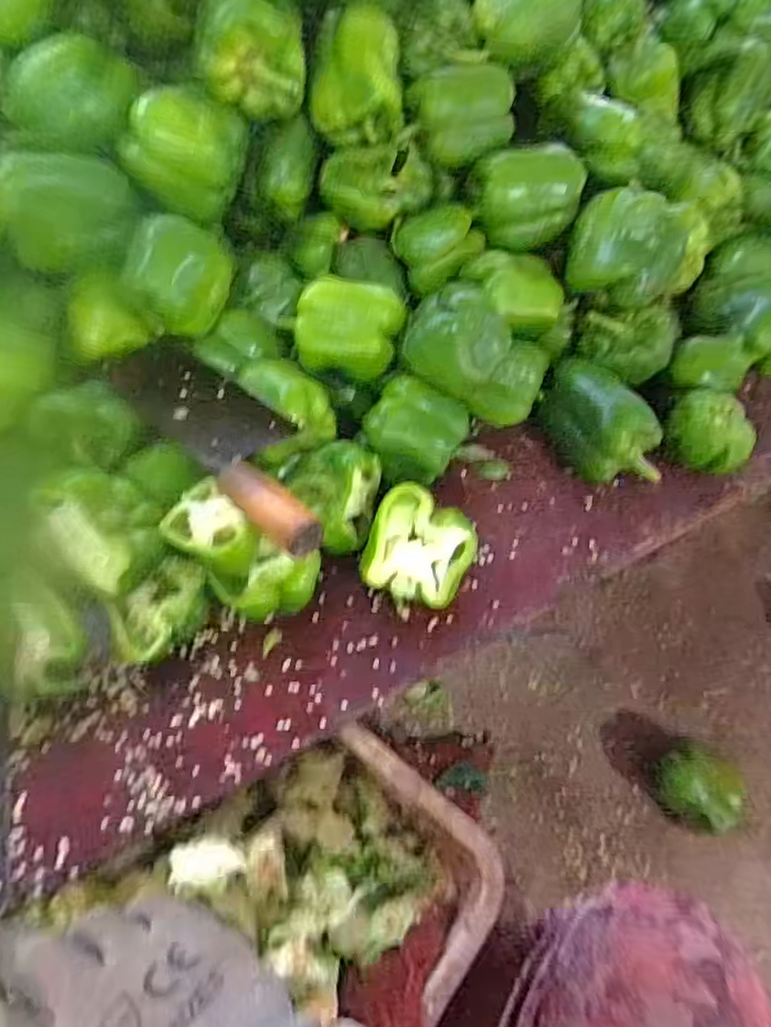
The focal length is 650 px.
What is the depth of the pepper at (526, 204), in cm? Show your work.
Opposite edges: (465, 185), (585, 184)
Physical size ≈ 11.7 cm
Size in pixels = √((585 − 465)² + (185 − 184)²) = 120 px
Depth = focal length × physical size ÷ size in pixels = 650 × 11.7 ÷ 120 = 63.4 cm
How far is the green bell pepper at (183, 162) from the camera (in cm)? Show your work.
Opposite edges: (121, 134), (241, 182)
Physical size ≈ 11.0 cm
Size in pixels = √((241 − 121)² + (182 − 134)²) = 129 px
Depth = focal length × physical size ÷ size in pixels = 650 × 11.0 ÷ 129 = 55.4 cm
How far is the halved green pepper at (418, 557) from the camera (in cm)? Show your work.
Opposite edges: (458, 509), (402, 615)
Physical size ≈ 10.0 cm
Size in pixels = √((458 − 402)² + (615 − 509)²) = 120 px
Depth = focal length × physical size ÷ size in pixels = 650 × 10.0 ÷ 120 = 54.2 cm
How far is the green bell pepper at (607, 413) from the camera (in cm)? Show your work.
Opposite edges: (591, 362), (591, 484)
Physical size ≈ 11.8 cm
Size in pixels = 484 − 362 = 122 px
Depth = focal length × physical size ÷ size in pixels = 650 × 11.8 ÷ 122 = 62.9 cm
